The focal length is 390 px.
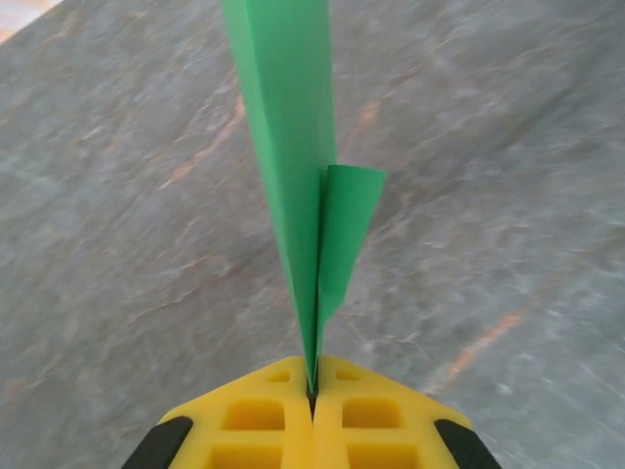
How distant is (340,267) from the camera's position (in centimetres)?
8.8

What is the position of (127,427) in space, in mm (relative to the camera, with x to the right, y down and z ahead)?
(-136, 145, 287)

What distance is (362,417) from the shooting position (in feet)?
0.23

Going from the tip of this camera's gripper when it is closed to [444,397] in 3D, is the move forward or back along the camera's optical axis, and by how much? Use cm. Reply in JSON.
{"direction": "forward", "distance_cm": 12.8}

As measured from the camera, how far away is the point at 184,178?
32.9 cm

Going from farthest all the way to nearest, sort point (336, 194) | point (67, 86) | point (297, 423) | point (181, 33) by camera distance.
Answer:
point (67, 86), point (181, 33), point (336, 194), point (297, 423)

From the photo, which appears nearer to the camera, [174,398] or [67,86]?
[174,398]

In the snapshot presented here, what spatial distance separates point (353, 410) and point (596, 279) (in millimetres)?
207

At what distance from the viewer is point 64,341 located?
329 millimetres

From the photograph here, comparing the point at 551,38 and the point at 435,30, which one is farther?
the point at 435,30

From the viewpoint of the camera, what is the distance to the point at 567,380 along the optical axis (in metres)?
0.20

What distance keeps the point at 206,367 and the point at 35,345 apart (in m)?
0.18

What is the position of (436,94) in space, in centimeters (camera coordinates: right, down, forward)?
(9.1, -10.0, 27.1)

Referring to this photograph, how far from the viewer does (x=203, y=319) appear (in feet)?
0.94

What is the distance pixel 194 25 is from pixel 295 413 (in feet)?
1.32

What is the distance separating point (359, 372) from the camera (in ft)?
0.27

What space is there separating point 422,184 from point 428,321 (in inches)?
3.55

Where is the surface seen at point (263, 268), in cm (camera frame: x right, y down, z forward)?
(-3.3, 2.4, 28.2)

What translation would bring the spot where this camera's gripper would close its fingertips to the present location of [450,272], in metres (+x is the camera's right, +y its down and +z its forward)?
(0.087, -0.012, 0.144)

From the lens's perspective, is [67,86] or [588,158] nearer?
[588,158]

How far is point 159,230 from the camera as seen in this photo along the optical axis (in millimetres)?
323

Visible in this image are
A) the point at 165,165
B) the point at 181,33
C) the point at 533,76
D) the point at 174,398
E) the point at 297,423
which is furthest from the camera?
the point at 181,33

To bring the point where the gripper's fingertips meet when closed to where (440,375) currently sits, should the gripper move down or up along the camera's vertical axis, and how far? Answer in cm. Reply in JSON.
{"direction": "down", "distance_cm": 4.8}

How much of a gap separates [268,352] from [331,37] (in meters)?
0.25

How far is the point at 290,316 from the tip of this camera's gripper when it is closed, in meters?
0.17

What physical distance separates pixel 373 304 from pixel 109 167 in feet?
0.92

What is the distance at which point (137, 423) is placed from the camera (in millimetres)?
285
